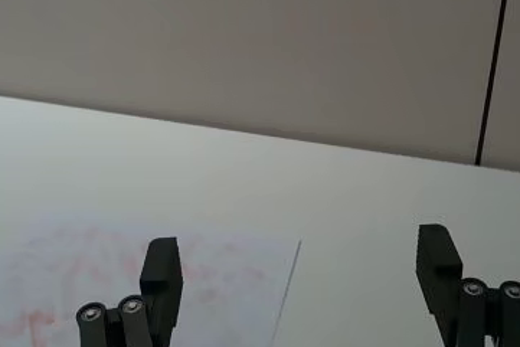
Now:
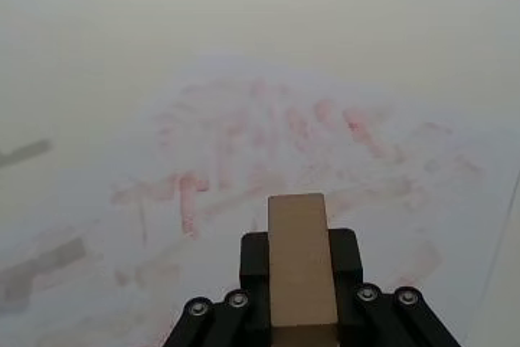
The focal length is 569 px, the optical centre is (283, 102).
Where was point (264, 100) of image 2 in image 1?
[98, 243]
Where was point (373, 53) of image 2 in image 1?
[185, 196]
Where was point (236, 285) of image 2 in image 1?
out of view
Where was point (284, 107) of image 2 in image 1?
[115, 247]
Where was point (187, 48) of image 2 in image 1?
[30, 207]
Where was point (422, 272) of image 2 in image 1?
out of view
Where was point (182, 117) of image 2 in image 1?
[28, 266]
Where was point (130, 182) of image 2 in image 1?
out of view
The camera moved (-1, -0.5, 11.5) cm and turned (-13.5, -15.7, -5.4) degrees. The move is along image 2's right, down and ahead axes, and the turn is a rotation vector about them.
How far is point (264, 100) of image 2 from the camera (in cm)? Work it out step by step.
Match in image 1: (98, 243)
Lens distortion: small
Without the rotation = (98, 243) rotated by (13.5, 15.7, 5.4) degrees = (258, 93)
Parallax in y = 93 - 100 = -7 px, too small to triangulate
Depth by eye: about 33.9 cm
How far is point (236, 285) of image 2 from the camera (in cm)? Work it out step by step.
Match in image 1: out of view, so can't triangulate
Depth by eye: about 23.8 cm
